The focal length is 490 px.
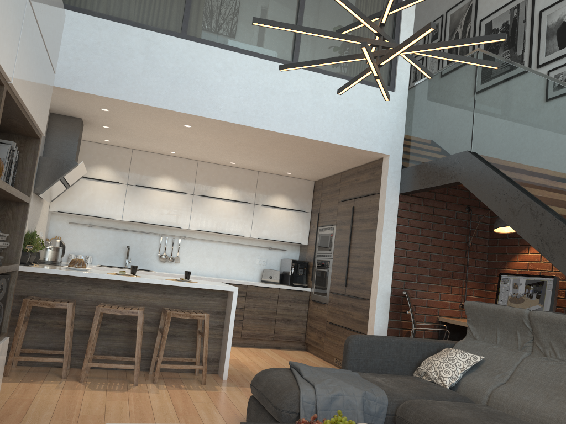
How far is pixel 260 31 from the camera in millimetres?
4916

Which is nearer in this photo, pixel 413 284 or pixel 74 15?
pixel 74 15

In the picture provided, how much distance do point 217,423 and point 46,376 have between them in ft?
5.33

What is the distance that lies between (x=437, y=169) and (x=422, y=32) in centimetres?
290

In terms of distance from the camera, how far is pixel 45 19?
2.47m

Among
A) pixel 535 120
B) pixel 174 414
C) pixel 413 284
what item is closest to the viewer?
pixel 174 414

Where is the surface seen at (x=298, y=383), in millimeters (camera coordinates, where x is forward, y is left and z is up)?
(2807, -87, -983)

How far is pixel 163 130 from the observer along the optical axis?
5.27 meters

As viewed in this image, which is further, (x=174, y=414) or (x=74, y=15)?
(x=74, y=15)

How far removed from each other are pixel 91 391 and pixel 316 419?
1.92 m

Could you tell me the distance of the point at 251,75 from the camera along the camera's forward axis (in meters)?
4.80

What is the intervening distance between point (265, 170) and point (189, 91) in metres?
2.37

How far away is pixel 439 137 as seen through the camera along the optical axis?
4777 mm

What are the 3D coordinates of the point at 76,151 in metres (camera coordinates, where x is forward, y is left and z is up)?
(5.13, 2.17, 0.63)

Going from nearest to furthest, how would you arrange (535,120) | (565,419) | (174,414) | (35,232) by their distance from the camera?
(565,419)
(174,414)
(535,120)
(35,232)

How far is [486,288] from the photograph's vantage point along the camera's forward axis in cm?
550

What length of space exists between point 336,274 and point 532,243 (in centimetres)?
285

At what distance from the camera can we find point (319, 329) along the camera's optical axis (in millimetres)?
6285

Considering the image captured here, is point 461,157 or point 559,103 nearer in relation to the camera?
point 559,103

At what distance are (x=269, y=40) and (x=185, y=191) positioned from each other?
2.48 meters

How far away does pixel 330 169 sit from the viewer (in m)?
6.30

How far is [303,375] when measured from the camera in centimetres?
295

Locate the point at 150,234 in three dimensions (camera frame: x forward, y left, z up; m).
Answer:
(6.70, 1.82, -0.31)
